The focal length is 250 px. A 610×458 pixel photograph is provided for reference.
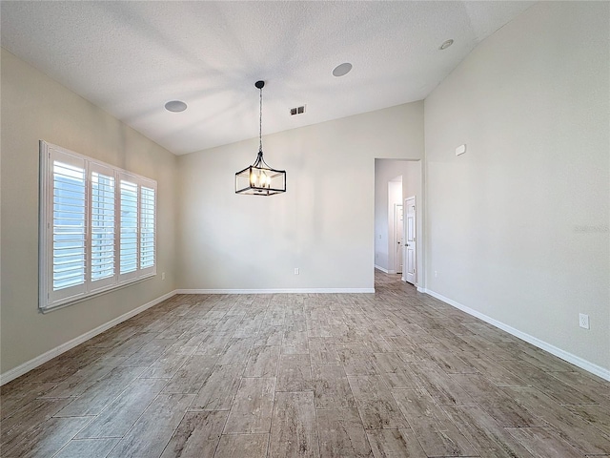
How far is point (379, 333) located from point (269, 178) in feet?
8.06

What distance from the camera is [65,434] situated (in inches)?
63.0

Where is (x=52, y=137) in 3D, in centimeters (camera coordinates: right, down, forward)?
(-260, -94, 262)

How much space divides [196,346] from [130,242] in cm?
211

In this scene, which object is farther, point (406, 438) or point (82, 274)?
point (82, 274)

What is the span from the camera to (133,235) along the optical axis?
400 centimetres

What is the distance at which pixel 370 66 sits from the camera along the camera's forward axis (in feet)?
12.2

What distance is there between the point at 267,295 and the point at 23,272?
356 centimetres

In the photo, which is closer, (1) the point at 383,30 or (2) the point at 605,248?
(2) the point at 605,248

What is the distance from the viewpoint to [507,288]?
3.35m

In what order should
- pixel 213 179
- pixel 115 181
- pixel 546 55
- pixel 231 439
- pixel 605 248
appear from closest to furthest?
pixel 231 439 < pixel 605 248 < pixel 546 55 < pixel 115 181 < pixel 213 179

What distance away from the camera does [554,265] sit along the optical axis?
273 cm

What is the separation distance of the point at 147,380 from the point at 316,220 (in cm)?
393

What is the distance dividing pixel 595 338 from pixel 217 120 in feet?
17.6

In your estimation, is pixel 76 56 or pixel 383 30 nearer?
pixel 76 56

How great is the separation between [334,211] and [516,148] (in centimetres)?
311

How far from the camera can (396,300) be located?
4.90m

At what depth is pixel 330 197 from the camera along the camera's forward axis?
5.47 meters

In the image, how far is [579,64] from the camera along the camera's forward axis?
247 cm

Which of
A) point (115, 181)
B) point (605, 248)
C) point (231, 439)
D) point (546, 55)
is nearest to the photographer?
point (231, 439)

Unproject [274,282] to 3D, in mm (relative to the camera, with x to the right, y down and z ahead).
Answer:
(-663, 1153, 5438)

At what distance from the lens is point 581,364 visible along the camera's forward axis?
2.43m

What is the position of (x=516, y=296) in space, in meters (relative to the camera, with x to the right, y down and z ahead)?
(2.67, 0.85, 3.21)
